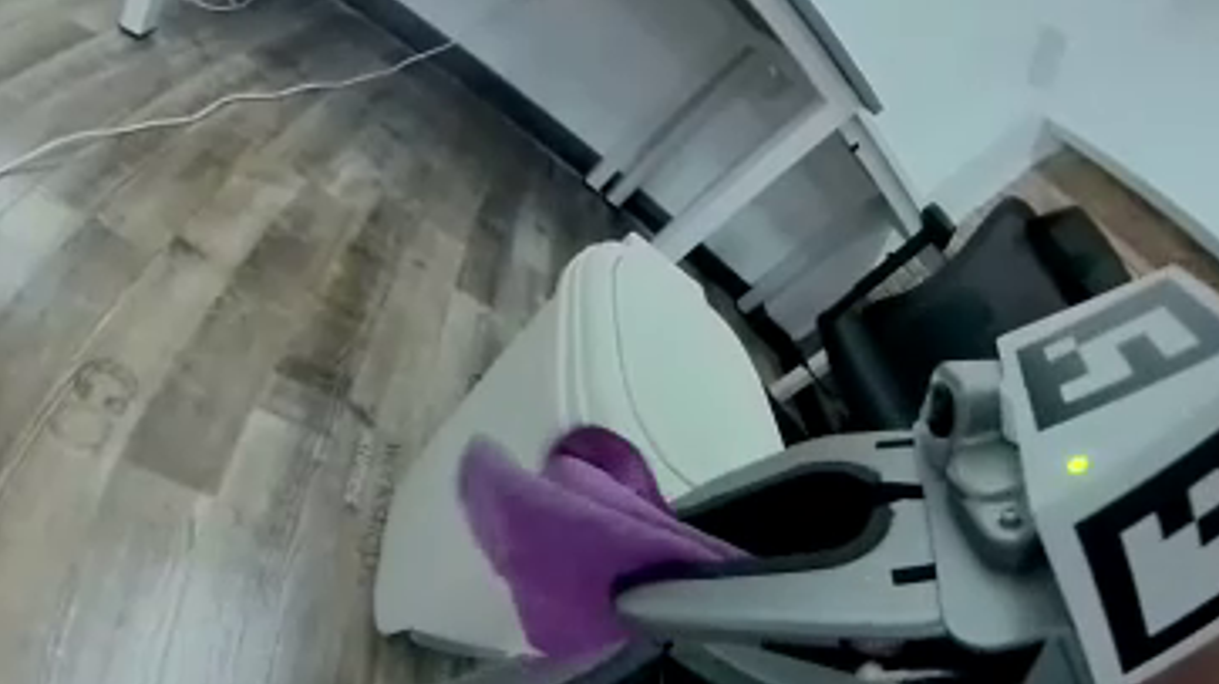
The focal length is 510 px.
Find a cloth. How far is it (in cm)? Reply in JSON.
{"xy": [570, 530], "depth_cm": 16.3}
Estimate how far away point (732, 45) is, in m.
1.367
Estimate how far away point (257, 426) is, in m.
0.480
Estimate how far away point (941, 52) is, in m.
1.373
